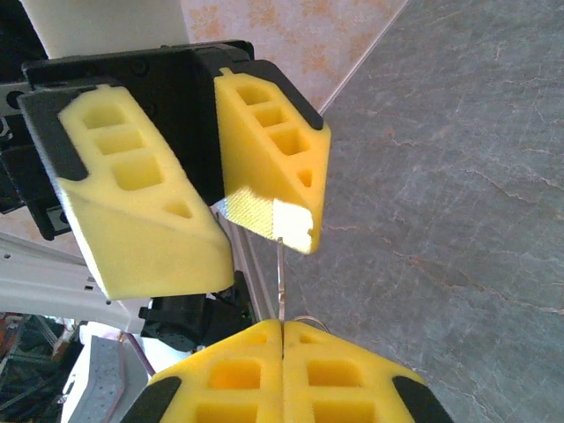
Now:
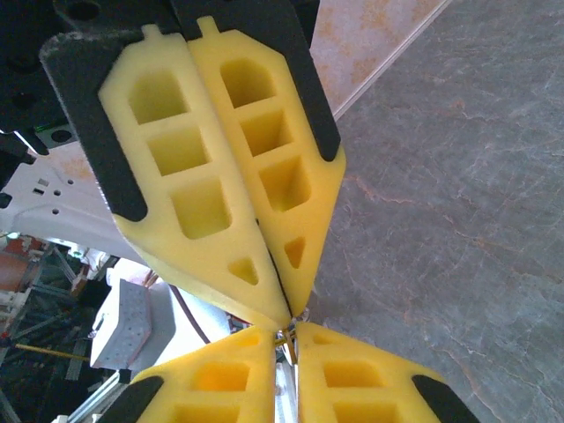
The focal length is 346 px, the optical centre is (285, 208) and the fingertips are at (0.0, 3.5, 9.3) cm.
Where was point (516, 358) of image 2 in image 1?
[453, 370]
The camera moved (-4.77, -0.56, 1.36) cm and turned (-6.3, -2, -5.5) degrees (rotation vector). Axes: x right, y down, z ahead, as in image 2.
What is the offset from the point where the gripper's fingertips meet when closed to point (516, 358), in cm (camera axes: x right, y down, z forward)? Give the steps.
In image 1: (453, 370)
Lens distortion: small
Without the rotation = (453, 370) rotated by (6.3, 2, 5.5) degrees = (446, 343)
Disparity in x = 446 - 516 = -70 px
Pixels from centre = 446 - 285 = 161 px
Depth = (focal length × move right - pixels from centre × move ahead) / disparity = (346 × (-4.77) - 161 × 1.36) / (-70) = (-1650.42 - 218.96) / (-70) = -1869.38 / (-70) = 26.7 cm
Right of the camera ≈ 18.1 cm
Down from the camera ≈ 11.7 cm
From the fingertips = (right, down, depth) - fingertips = (18.1, 11.7, 26.7) - (0.0, 3.5, 9.3) = (18.1, 8.2, 17.4) cm
Is that point where the fingertips would close? no
